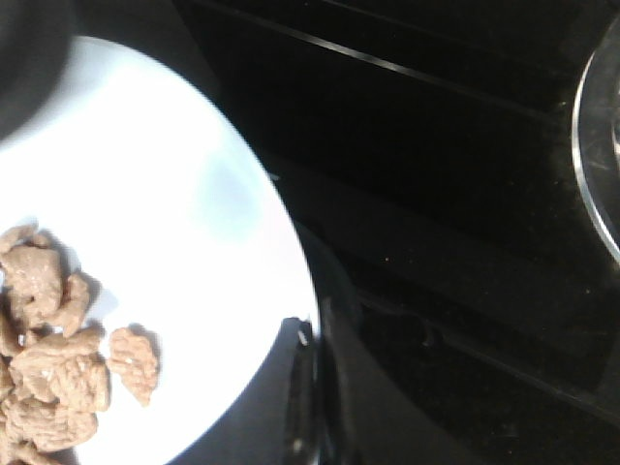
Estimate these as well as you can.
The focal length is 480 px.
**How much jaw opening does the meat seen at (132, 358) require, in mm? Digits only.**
12

